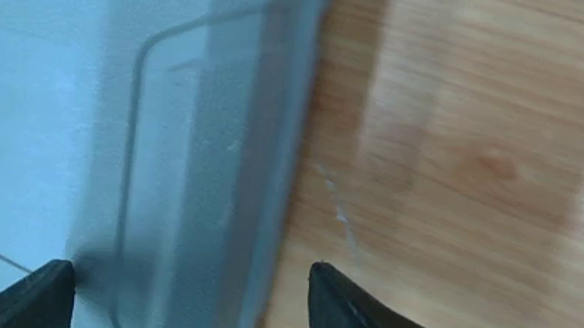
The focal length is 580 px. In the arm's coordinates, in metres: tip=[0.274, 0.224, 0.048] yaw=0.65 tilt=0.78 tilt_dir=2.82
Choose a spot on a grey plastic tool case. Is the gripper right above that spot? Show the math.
Grey plastic tool case: at (105, 46)
Spot straight below the gripper: (189, 277)
Gap right in the image ≈ -0.014 m
Gap up in the image ≈ 0.057 m
Image right, in the arm's axes = (cos(yaw), sin(yaw)) = (cos(0.65), sin(0.65)) = (0.796, 0.605)
Image up, in the arm's axes = (-sin(yaw), cos(yaw)) = (-0.605, 0.796)
Move = gap right × image right + gap up × image up = -0.014 × (0.796, 0.605) + 0.057 × (-0.605, 0.796) = (-0.046, 0.037) m
Goal = tip + move = (0.274, 0.224) + (-0.046, 0.037) = (0.228, 0.261) m
Distance to move = √((-0.046)² + 0.037²) = 0.059 m
Lined up (within 0.02 m)? 0.059 ≥ 0.02, so no
